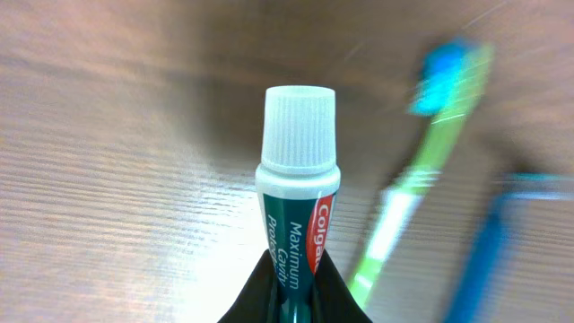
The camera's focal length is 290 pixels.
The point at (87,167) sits 14.5 cm from the camera.
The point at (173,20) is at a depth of 13.1 cm.
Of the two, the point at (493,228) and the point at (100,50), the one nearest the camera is the point at (100,50).
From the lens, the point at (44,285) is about 15.9 cm away.
